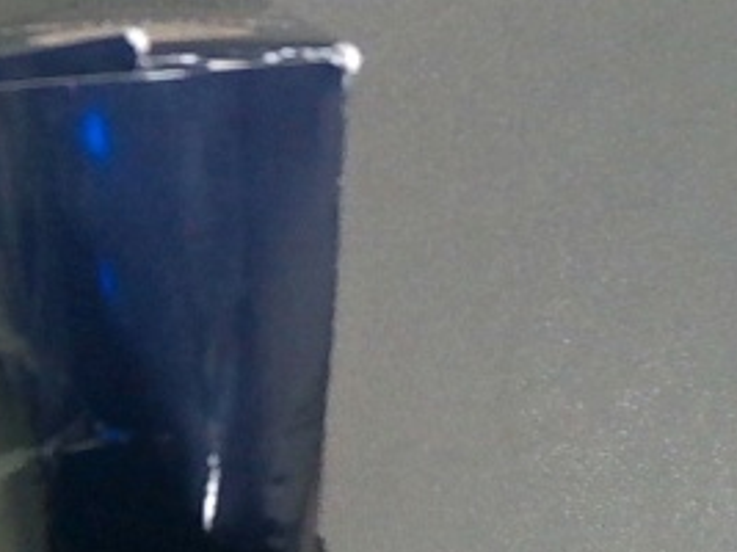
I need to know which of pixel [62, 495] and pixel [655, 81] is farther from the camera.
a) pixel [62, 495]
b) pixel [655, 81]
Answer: b
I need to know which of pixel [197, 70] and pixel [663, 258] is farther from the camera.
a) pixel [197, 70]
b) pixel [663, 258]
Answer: b
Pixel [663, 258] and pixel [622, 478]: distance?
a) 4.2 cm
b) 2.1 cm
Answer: a
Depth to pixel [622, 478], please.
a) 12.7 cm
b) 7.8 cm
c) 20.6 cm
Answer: c
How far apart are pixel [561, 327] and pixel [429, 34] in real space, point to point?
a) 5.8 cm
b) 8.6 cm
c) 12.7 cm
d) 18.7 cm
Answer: a
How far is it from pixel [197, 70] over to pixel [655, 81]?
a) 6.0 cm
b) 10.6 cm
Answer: b
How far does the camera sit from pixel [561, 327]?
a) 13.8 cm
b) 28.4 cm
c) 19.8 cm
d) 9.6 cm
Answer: c
